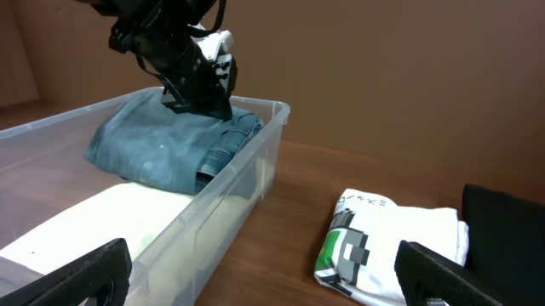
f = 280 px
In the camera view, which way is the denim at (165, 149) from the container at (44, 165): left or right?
right
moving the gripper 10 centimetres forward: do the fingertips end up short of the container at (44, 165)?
Yes
